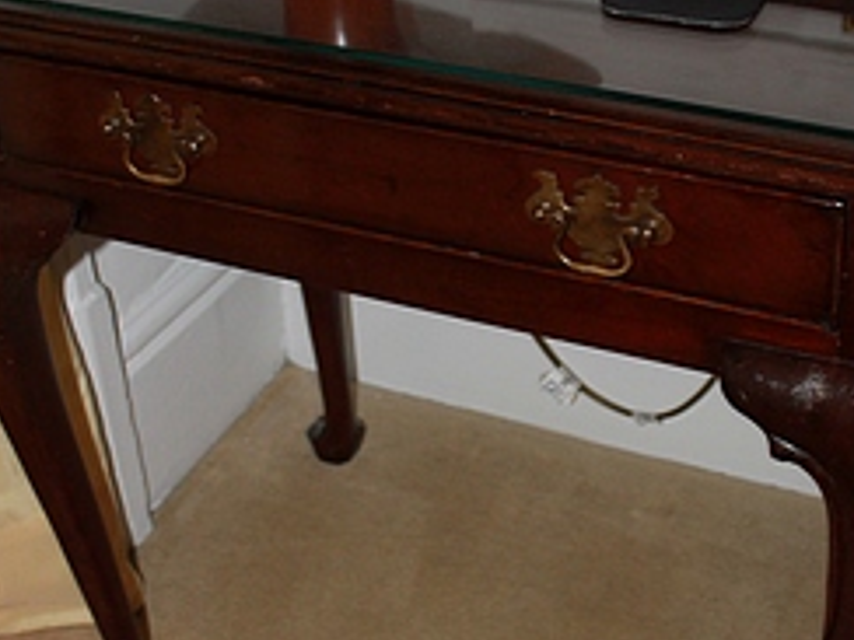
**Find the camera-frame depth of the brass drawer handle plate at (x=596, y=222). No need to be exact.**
approximately 1.5 meters

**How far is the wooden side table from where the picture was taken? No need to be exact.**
approximately 1.5 meters

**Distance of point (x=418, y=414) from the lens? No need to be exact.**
approximately 2.3 meters

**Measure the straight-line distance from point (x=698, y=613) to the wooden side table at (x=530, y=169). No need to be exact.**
approximately 0.6 meters

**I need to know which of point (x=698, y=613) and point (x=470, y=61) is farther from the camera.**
point (x=698, y=613)

